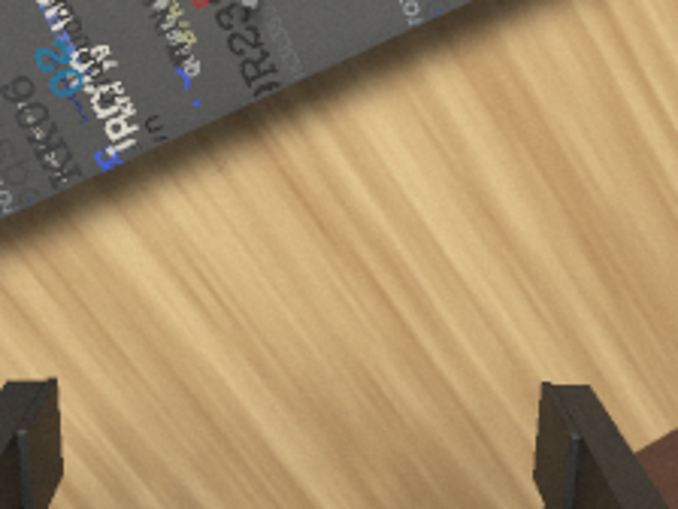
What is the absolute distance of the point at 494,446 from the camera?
305 mm

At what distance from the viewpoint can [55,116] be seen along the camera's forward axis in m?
0.237

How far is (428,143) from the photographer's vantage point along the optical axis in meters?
0.273

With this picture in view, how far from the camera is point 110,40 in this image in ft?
0.760

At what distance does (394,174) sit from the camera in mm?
275
